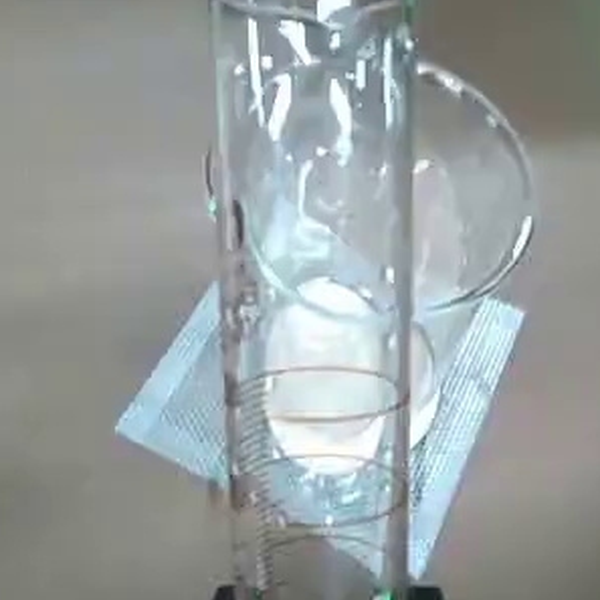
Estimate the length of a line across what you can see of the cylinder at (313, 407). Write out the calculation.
Real size ≈ 2.9 cm
Endpoints: (227, 409), (408, 405)
Size in pixels = sqrt((408 - 227)^2 + (409 - 405)^2) = 181 px
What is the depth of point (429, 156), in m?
0.532
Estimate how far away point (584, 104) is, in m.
0.568
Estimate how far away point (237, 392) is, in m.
0.122
